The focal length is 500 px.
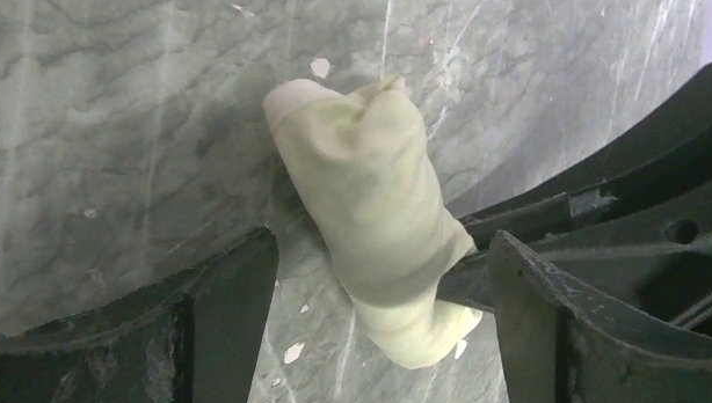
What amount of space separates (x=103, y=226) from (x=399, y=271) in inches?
3.17

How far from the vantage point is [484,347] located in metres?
0.27

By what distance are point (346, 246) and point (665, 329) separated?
0.302 ft

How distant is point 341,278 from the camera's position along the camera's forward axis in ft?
0.54

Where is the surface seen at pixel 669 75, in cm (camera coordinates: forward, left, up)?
(40.6, -27.2, 10.9)

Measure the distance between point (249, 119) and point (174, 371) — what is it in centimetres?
7.6

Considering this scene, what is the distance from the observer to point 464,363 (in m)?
0.25

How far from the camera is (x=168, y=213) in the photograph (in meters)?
0.13

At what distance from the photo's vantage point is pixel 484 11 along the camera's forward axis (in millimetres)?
208

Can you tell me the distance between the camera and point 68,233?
119mm

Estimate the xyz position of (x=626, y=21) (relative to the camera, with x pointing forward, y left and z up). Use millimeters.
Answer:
(319, -184, 123)

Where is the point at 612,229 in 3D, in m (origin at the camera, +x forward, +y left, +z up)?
(0.151, -0.081, -0.009)

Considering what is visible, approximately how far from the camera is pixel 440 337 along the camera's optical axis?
0.582 feet

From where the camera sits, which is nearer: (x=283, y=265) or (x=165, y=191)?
(x=165, y=191)

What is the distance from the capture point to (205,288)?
100mm

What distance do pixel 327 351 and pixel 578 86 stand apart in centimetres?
21.3

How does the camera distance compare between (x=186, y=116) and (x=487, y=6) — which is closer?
(x=186, y=116)

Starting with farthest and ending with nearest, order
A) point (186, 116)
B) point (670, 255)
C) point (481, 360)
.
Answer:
point (481, 360) > point (670, 255) > point (186, 116)

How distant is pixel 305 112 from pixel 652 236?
0.11m

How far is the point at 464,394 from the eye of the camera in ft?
0.86

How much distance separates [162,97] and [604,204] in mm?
142

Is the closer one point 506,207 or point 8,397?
point 8,397

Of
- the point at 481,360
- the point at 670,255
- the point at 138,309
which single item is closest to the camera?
the point at 138,309
